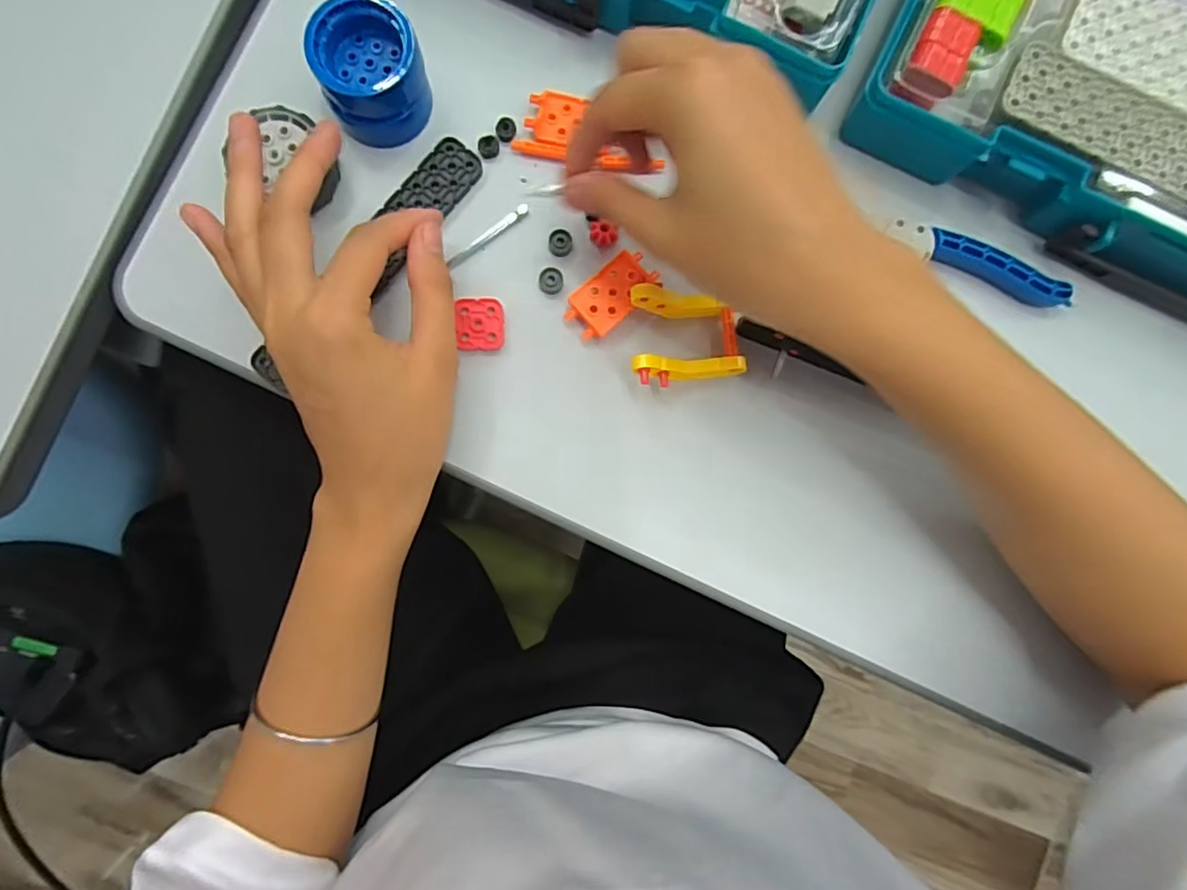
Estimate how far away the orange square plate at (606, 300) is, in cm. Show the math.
Edge pixels: (566, 320), (642, 254)
Physical span ≈ 5.0 cm
Span in pixels = √((642 - 566)² + (320 - 254)²) = 101 px
Focal length ≈ 590 px
Depth = focal length · physical span / span in pixels = 590 · 5.0 / 101 = 29.2 cm
